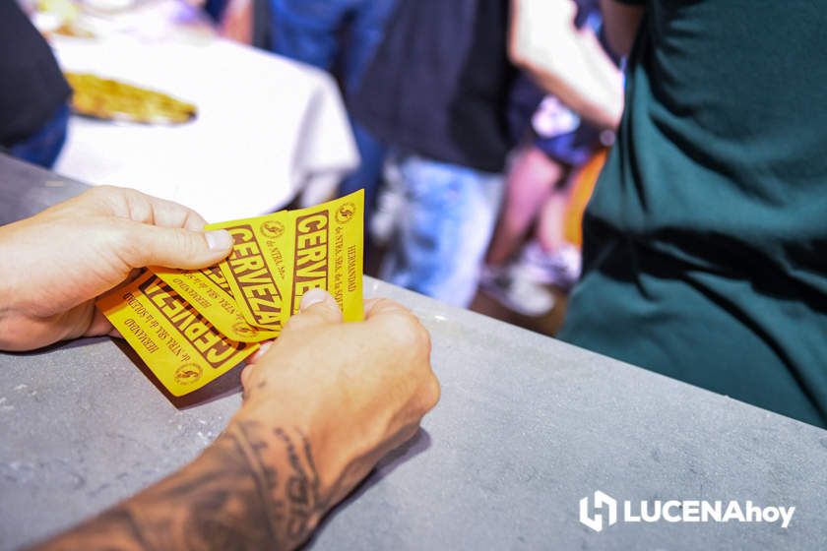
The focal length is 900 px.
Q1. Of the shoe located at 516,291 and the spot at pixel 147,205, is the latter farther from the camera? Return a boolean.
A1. false

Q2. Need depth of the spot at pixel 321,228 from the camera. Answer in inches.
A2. about 29.5 in

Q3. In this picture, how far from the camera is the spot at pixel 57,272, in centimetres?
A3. about 71.8 cm

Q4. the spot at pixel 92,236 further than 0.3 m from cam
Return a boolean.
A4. true

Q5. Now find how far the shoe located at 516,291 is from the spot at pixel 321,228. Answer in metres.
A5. about 1.776 m

